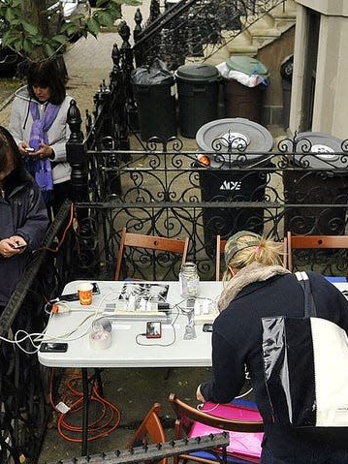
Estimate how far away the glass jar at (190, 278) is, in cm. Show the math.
Endpoints: (188, 261), (190, 299)
Actual span ≈ 24.3 cm
Span in the image = √((190 − 188)² + (299 − 261)²) = 38 px
Focal length ≈ 600 px
Depth = focal length × actual span ÷ span in the image = 600 × 24.3 ÷ 38 = 383.7 cm
